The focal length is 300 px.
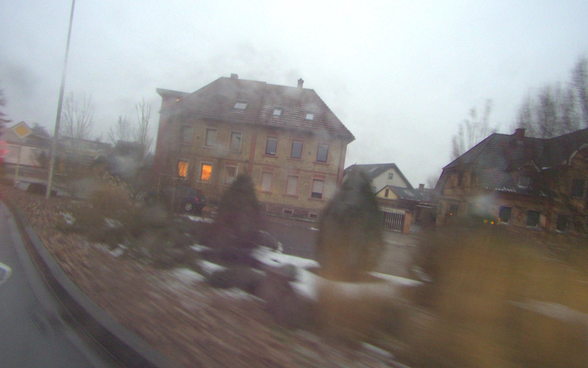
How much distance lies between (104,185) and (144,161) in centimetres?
384

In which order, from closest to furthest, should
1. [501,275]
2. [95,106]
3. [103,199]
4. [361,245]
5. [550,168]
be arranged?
[501,275], [361,245], [550,168], [103,199], [95,106]

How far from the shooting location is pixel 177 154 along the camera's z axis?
12.2m

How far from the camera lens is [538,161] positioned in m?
8.35

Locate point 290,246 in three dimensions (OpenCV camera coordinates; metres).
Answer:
(-0.19, 1.98, 11.52)

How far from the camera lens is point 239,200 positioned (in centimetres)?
867

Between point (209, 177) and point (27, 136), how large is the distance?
45.9 ft

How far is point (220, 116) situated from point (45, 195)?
15.8m

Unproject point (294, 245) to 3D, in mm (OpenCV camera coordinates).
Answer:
(-51, 1987, 11656)

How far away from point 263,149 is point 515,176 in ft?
64.7

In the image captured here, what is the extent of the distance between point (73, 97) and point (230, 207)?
1103cm

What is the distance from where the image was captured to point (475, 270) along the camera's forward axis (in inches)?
144

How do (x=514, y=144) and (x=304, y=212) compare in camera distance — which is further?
(x=304, y=212)

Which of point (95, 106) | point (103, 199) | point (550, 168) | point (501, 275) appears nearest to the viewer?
point (501, 275)

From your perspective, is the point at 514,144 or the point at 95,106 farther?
the point at 95,106

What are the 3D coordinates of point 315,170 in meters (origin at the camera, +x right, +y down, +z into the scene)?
(1.72, -1.80, 25.99)

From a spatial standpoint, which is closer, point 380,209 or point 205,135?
point 380,209

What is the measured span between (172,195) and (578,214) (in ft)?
42.5

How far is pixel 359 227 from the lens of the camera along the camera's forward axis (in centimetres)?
648

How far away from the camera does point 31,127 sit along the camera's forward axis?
1371 cm

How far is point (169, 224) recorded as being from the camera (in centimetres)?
828

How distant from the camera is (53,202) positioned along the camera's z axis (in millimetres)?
10684

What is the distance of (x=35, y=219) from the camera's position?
710cm
